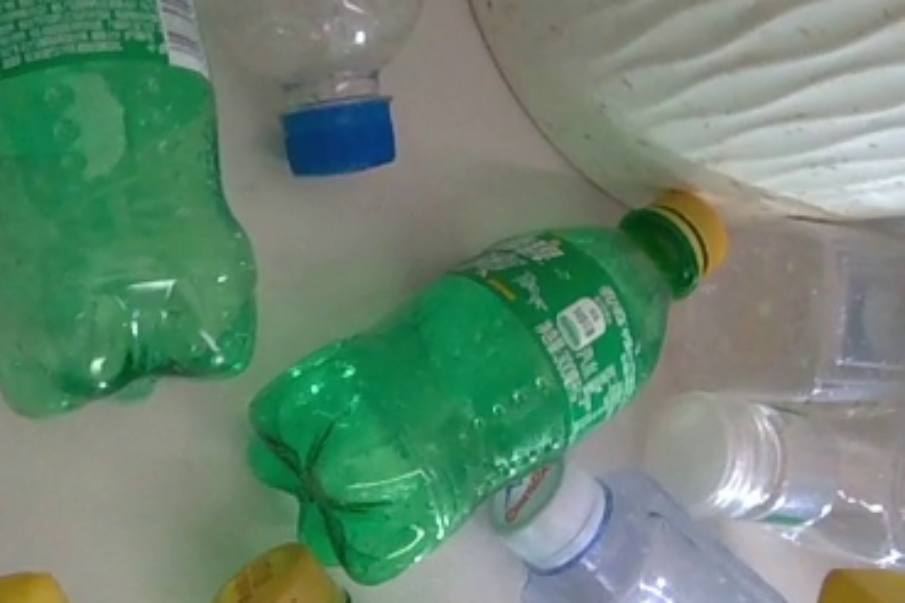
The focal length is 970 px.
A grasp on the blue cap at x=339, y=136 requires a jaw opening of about 1.8 cm.
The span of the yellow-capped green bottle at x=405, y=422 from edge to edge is 5.5 cm.
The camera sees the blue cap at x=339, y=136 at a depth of 25.8 cm.
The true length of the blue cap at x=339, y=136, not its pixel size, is 2.9 cm.
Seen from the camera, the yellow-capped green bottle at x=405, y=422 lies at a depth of 23.2 cm.
